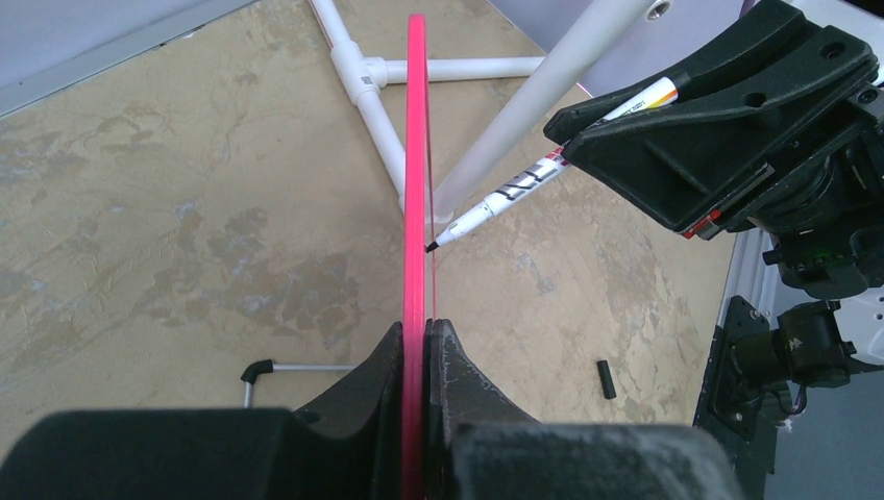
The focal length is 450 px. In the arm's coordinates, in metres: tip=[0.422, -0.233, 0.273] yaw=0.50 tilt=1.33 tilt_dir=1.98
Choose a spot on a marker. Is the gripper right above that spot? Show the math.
Marker: pixel (661, 93)
Spot straight below the gripper: (317, 417)
Offset right in the picture ≈ 0.087 m
Offset up in the picture ≈ 0.102 m
Picture right, in the arm's axes = (cos(yaw), sin(yaw)) = (cos(0.50), sin(0.50)) = (0.878, 0.479)
Picture up, in the arm's axes = (-sin(yaw), cos(yaw)) = (-0.479, 0.878)
Move = offset right × picture right + offset up × picture up = 0.087 × (0.878, 0.479) + 0.102 × (-0.479, 0.878) = (0.028, 0.131) m
Goal = tip + move = (0.422, -0.233) + (0.028, 0.131) = (0.450, -0.102) m
Length of the move = √(0.028² + 0.131²) = 0.134 m
Lined up (within 0.02 m)? 0.134 ≥ 0.02, so no
